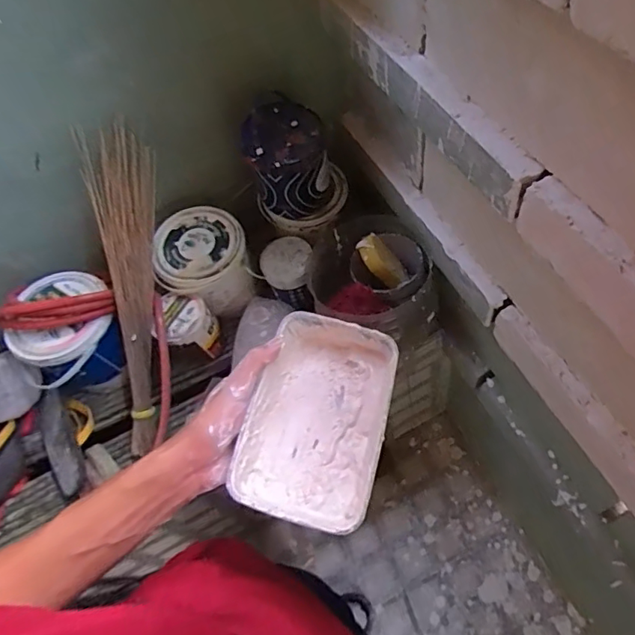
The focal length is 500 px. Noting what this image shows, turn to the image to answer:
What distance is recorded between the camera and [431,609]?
4.182 feet

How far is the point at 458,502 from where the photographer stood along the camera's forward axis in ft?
4.478

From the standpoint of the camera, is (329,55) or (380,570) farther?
(380,570)

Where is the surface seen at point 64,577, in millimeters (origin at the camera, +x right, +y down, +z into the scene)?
(-173, 181, 416)

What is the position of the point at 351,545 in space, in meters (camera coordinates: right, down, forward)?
(0.105, 0.588, 1.390)

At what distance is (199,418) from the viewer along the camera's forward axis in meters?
0.431

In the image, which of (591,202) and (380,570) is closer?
(591,202)

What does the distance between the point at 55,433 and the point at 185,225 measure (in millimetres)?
441

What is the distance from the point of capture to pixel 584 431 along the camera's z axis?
0.681 m

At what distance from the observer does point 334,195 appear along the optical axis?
999 mm

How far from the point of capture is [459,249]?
2.740 ft

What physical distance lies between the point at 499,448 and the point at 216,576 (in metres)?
1.080

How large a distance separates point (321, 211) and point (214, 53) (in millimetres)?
350

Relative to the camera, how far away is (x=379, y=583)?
132.5cm

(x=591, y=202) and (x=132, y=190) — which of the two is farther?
(x=132, y=190)

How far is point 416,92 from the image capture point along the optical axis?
2.216ft

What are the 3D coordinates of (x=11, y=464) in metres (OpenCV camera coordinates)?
(-0.541, 0.258, 1.063)

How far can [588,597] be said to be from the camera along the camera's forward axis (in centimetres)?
118.0

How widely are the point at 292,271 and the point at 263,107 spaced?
31.1 centimetres

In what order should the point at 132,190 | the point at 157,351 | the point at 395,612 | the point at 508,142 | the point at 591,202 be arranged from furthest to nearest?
1. the point at 395,612
2. the point at 157,351
3. the point at 132,190
4. the point at 508,142
5. the point at 591,202

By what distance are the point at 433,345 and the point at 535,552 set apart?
633 mm

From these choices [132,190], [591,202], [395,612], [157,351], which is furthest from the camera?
[395,612]

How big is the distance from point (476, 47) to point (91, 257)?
0.812m
